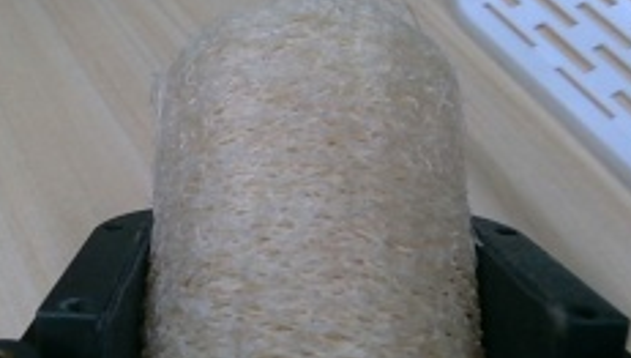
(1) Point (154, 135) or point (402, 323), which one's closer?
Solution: Point (402, 323)
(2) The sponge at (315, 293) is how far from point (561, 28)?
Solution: 0.17 m
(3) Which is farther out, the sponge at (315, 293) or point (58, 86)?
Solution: Point (58, 86)
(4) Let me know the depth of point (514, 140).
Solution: 0.18 m
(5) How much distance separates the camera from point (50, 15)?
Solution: 0.19 m
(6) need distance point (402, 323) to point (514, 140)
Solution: 0.13 m
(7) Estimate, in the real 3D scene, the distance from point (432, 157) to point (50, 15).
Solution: 0.16 m
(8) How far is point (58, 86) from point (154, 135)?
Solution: 0.04 m
